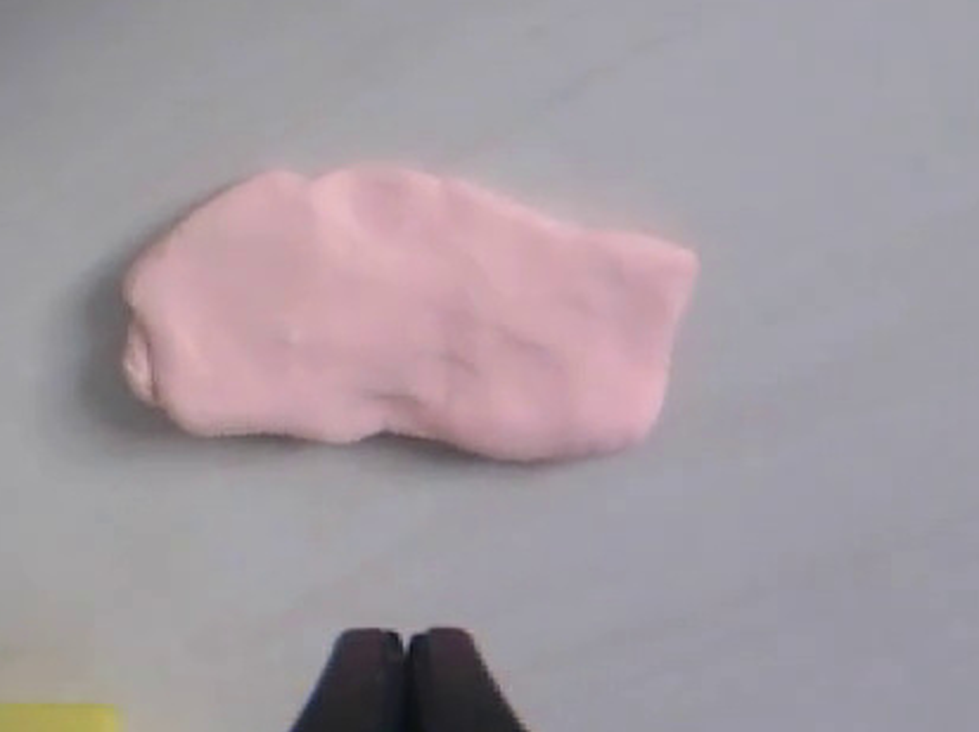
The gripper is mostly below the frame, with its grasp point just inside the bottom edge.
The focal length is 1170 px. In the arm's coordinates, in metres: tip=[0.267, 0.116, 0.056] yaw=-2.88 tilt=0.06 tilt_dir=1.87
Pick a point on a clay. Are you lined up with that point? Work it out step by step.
Clay: pixel (413, 339)
Going straight down, the gripper lands at: (399, 444)
Error right in the picture ≈ 0.001 m
Error up in the picture ≈ 0.017 m
Picture right, in the arm's axes = (cos(yaw), sin(yaw)) = (cos(-2.88), sin(-2.88)) = (-0.966, -0.259)
Picture up, in the arm's axes = (-sin(yaw), cos(yaw)) = (0.259, -0.966)
Move = error right × picture right + error up × picture up = 0.001 × (-0.966, -0.259) + 0.017 × (0.259, -0.966) = (0.003, -0.017) m
New position = tip + move = (0.267, 0.116) + (0.003, -0.017) = (0.270, 0.099) m
Distance to move = √(0.003² + (-0.017)²) = 0.017 m
Lined up (within 0.02 m)? 0.017 < 0.02, so yes
